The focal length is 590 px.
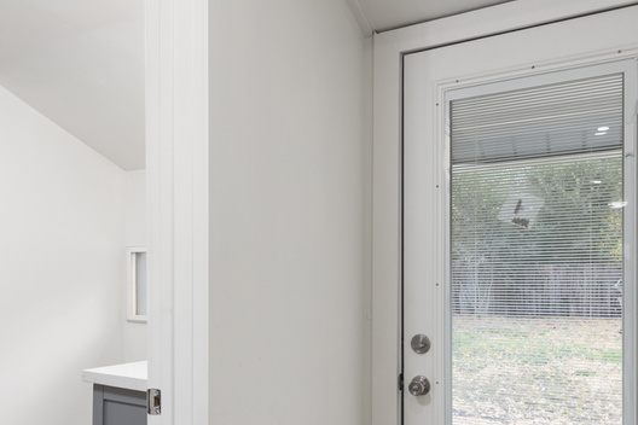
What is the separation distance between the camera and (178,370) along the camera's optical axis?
1.11 metres

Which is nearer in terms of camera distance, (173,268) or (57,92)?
(173,268)

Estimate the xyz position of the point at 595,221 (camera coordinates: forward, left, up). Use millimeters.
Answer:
(1594, -726, -32)

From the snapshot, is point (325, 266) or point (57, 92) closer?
point (325, 266)

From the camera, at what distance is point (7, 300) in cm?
251

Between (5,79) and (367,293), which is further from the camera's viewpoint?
(5,79)

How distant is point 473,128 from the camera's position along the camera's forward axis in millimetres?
1775

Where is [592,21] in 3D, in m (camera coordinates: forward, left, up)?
(1.68, -0.73, 0.50)

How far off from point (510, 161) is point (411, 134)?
1.01 feet

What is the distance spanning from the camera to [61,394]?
8.92ft

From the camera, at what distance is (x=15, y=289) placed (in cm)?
255

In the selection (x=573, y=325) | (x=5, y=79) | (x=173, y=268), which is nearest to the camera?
(x=173, y=268)

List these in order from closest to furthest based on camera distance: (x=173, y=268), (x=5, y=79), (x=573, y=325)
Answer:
1. (x=173, y=268)
2. (x=573, y=325)
3. (x=5, y=79)

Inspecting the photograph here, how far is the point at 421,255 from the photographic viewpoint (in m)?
1.78

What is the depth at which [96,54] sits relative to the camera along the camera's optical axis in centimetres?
229

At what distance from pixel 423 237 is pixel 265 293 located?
66 cm

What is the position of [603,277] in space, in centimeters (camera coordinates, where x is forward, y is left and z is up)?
(157, -74, -18)

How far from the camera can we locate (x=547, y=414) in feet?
5.14

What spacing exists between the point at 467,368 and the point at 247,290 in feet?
2.59

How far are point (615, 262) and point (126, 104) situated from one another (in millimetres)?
2002

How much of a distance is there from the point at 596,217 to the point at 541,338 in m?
0.35

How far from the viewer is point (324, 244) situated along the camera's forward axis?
62.3 inches

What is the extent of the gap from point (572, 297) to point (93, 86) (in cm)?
201
